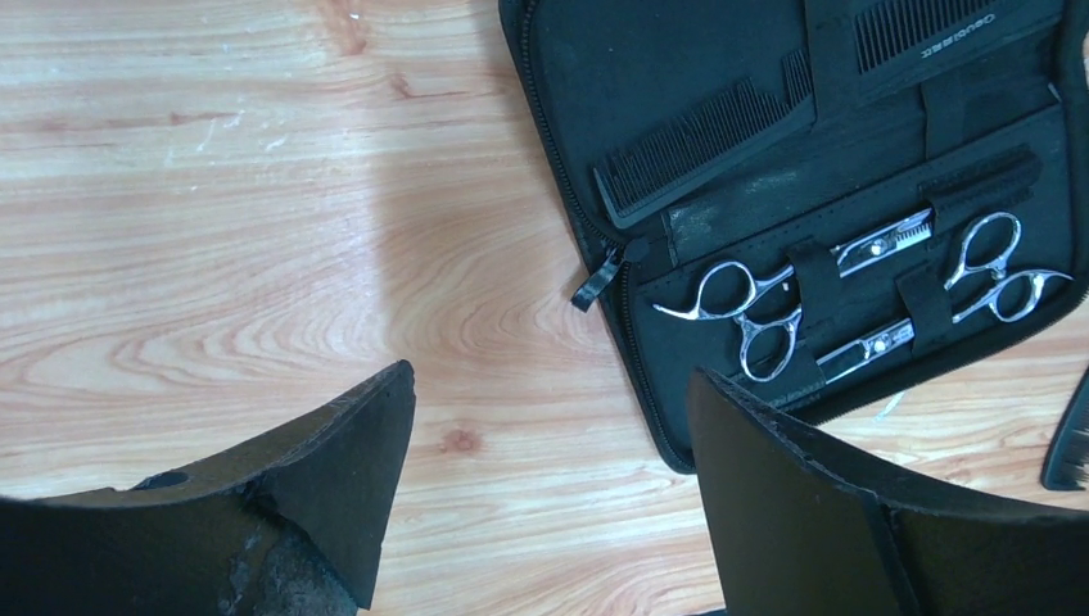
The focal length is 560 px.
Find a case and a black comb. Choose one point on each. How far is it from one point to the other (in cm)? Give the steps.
Case: at (766, 127), depth ≈ 20.6 cm
Black comb: at (651, 172), depth ≈ 20.4 cm
Offset across the image ≈ 4.7 cm
Depth offset = 20.6 - 20.4 = 0.2 cm
Distance = √(offset across the image² + depth offset²) = √(4.7² + 0.2²) = 4.7 cm
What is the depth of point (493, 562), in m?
0.255
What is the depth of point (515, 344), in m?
0.229
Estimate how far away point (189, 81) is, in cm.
18.5
